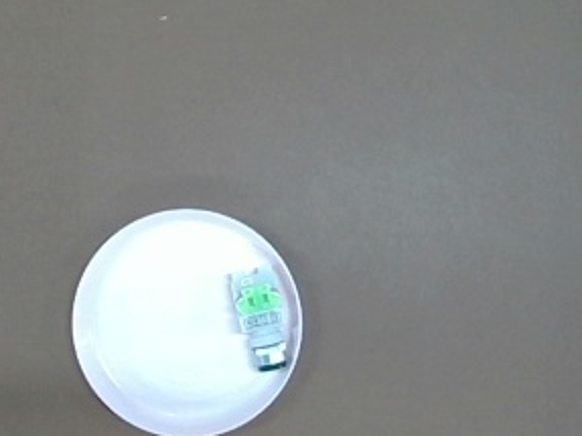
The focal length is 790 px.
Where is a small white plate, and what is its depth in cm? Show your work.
Location: (161, 347)
Opposite edges: (74, 324), (301, 324)
Apparent size = 301 − 74 = 227 px
Actual size ≈ 18.3 cm
Distance from the camera = focal length × actual size / apparent size = 790 × 18.3 / 227 = 63.7 cm
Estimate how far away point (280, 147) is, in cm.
63.7
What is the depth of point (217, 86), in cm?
63.3
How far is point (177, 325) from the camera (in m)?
0.641
